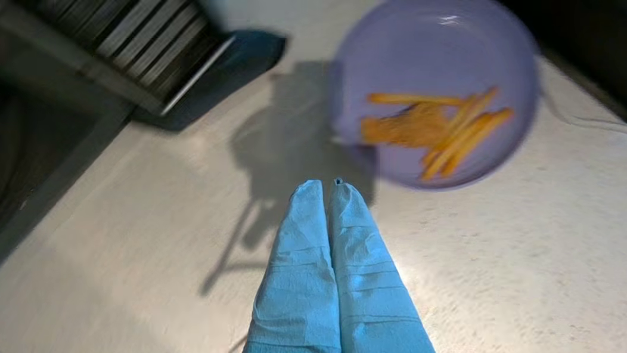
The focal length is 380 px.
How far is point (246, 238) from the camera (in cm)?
41.3
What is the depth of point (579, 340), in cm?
37.2
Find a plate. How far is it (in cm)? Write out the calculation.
Pixel: (447, 48)
Endpoints: (331, 95), (538, 95)
Size in the image = 538 - 331 = 207 px
True size ≈ 19.4 cm
Depth = focal length * true size / size in the image = 380 * 19.4 / 207 = 35.6 cm
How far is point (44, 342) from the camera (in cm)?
43.6
